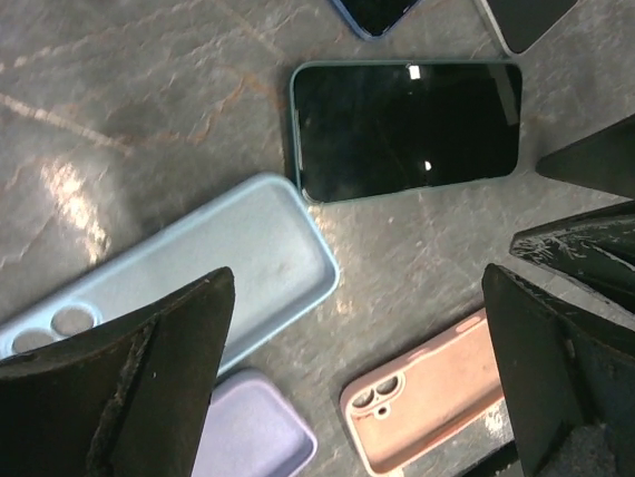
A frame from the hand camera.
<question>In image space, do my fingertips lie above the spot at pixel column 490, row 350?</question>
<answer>Yes.</answer>
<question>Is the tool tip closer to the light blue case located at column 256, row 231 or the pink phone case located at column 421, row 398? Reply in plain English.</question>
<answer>The light blue case is closer.</answer>
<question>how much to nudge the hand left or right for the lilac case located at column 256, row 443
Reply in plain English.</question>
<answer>About 2.3 inches to the left.</answer>
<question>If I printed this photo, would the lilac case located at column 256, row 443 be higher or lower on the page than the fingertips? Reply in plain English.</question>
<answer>In the photo, the lilac case located at column 256, row 443 appears lower than the fingertips.</answer>
